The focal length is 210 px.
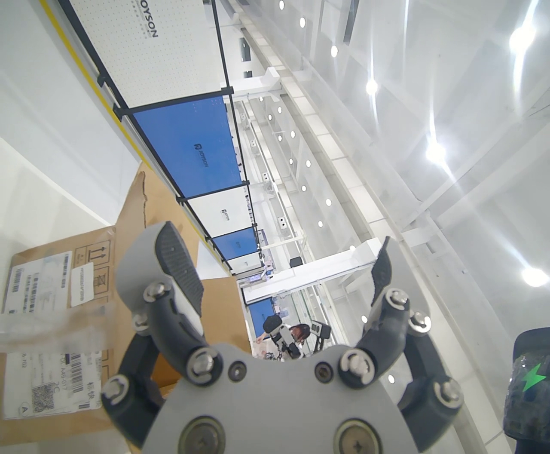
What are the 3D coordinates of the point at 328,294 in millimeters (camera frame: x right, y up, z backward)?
(1733, -2400, -7266)

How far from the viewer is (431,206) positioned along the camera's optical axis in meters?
4.508

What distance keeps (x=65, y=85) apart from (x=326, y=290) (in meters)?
7.506

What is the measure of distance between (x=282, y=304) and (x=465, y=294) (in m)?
5.175

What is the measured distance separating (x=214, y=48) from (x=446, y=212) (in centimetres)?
493.8

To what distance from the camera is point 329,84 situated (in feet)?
20.462

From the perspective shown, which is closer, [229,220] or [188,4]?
[188,4]

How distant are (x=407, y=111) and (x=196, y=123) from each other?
4.531 meters

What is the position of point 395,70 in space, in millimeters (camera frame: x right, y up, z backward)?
(2558, 3461, -4334)

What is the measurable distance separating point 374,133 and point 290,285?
4.748m

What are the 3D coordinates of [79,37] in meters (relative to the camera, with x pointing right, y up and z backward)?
(-1.549, 1.453, -1.375)

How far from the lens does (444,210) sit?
427.1 centimetres

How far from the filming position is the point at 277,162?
8.402 metres

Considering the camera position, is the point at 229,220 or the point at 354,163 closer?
the point at 229,220

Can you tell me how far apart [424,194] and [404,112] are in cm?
189.6

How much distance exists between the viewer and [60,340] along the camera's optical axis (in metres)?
0.208

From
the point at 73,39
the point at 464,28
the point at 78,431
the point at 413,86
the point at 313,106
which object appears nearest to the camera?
the point at 78,431

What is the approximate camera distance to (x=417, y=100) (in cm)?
412.0

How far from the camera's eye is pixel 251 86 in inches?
285.99

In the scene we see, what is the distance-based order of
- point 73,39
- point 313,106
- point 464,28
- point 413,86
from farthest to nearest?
point 313,106, point 413,86, point 464,28, point 73,39

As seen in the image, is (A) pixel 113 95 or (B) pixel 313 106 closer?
(A) pixel 113 95

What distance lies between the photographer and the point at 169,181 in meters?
2.761

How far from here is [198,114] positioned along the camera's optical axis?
2.168 metres
